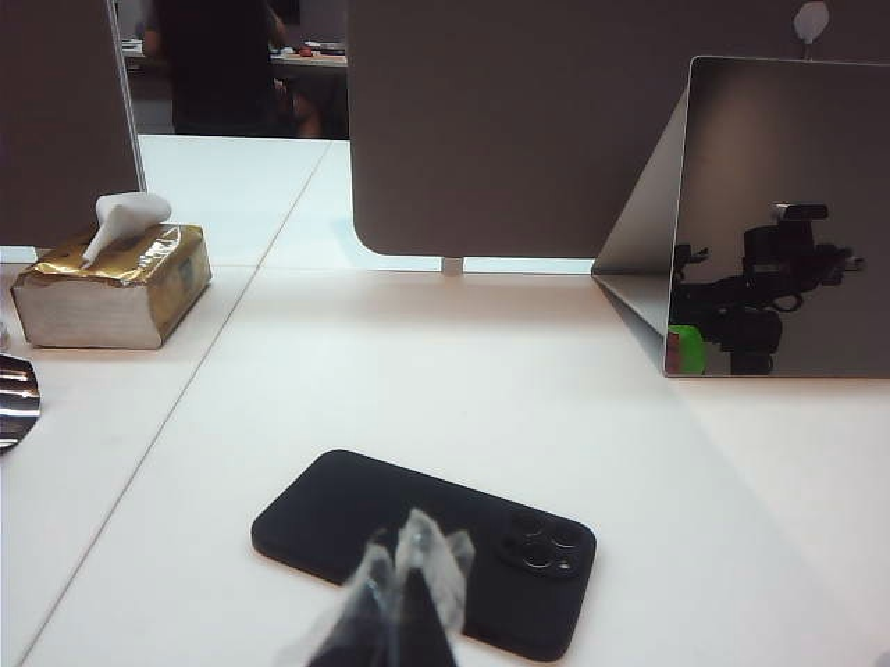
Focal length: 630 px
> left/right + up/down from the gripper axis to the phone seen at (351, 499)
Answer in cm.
4.8 centimetres to the left, 15.8 centimetres down
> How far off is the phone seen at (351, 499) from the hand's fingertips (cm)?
approximately 24.7 centimetres
